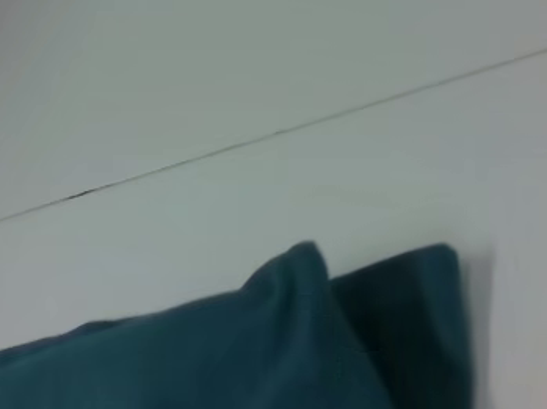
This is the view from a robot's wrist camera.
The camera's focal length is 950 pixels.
Looking through the camera, the spot at pixel [355, 30] is about 47.1 cm away.
Of the spot at pixel [198, 155] and the spot at pixel [262, 356], the one sitting further away is the spot at pixel [198, 155].
Relative to the camera, the spot at pixel [118, 350] sits at a depth of 37.3 cm.
